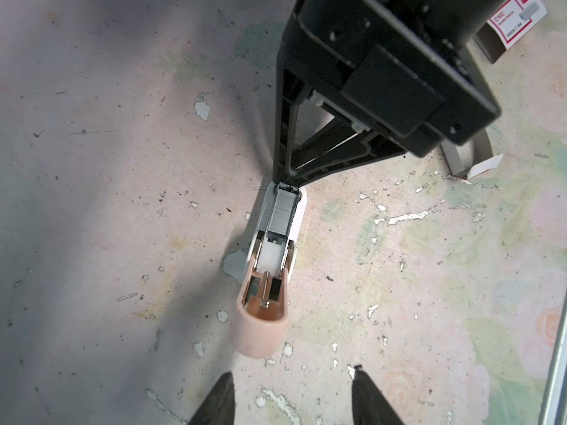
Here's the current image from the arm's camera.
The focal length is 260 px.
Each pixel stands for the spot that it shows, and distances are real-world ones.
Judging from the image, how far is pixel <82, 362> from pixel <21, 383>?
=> ~1.3 in
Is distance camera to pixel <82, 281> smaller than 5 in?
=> no
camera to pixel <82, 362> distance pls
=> Estimated at 5.9 in.
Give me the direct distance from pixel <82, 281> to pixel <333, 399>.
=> Around 6.8 in.
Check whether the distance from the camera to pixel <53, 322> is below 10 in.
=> yes
